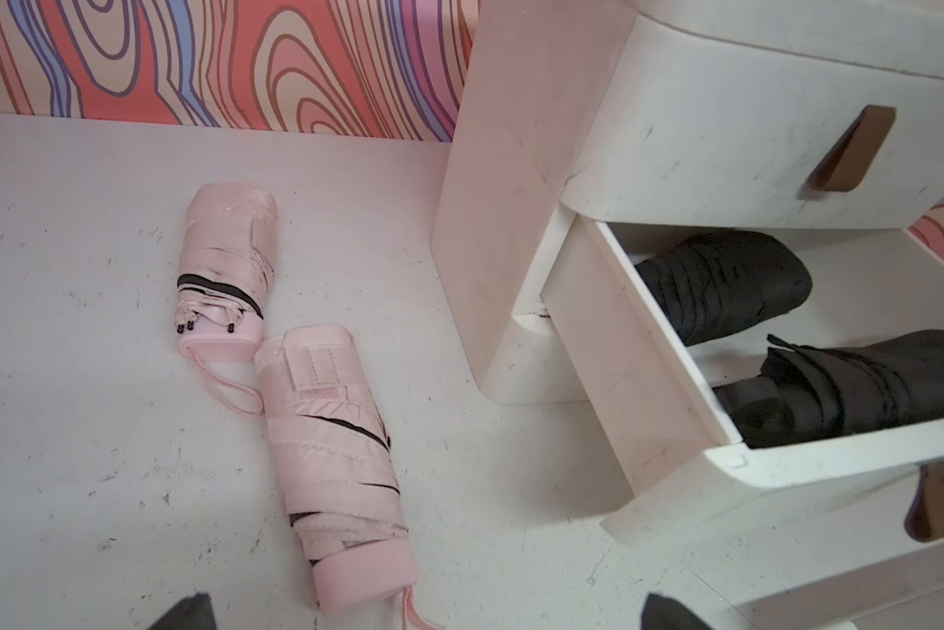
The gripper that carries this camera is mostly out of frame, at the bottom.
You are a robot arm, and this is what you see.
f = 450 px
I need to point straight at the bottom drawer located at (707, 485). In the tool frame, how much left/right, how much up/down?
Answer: 104 millimeters to the right, then 24 millimeters down.
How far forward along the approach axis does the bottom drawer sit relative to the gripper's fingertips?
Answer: ~68 millimeters.
